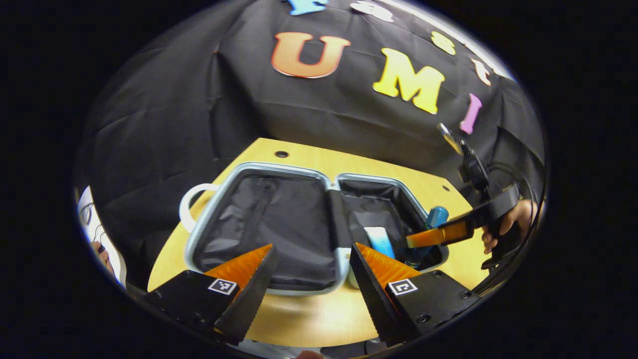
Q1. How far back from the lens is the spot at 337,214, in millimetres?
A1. Around 279mm.

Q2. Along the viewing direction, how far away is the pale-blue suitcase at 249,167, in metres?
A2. Around 0.340m.

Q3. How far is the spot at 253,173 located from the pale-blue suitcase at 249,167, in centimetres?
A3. Around 2.1cm.

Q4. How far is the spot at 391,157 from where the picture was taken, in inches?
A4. Around 28.1in.

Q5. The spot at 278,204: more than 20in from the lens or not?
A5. No.

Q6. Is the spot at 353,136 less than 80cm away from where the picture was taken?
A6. Yes.

